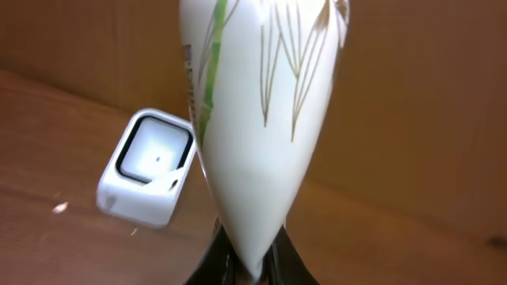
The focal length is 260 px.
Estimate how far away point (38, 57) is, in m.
0.37
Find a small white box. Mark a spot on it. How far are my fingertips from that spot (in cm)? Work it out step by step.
Where the fingertips would meet: at (250, 235), depth ≈ 9.5 cm
Small white box: at (143, 177), depth ≈ 30.0 cm
Forward = object depth − fingertip depth = 30.0 − 9.5 = 20.5 cm
Right of the fingertips ≈ -12.5 cm
Down from the fingertips ≈ 0.8 cm
Total distance = √(forward² + right² + down²) = √(20.5² + (-12.5)² + 0.8²) = 24.0 cm
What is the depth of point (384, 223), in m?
0.48
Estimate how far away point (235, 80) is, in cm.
6.0
